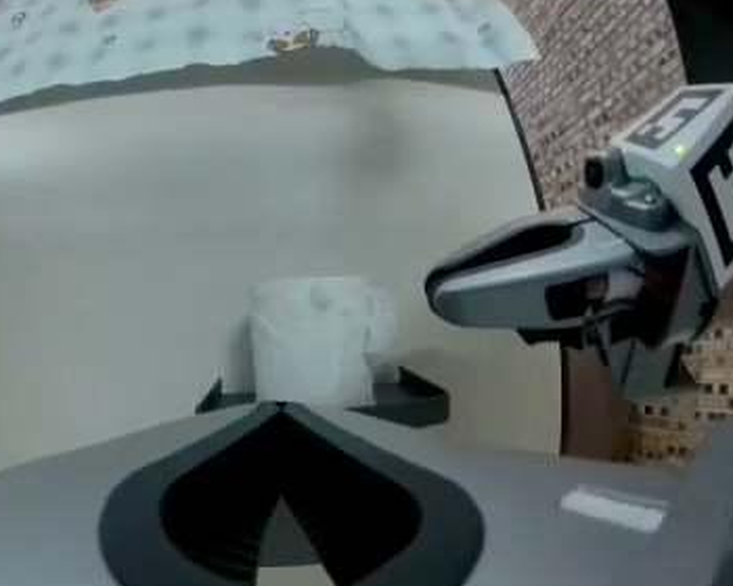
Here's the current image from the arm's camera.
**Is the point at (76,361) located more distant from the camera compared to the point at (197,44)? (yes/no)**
No.

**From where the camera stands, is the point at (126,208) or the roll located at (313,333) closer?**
The roll located at (313,333).

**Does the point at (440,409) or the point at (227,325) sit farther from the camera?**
The point at (227,325).

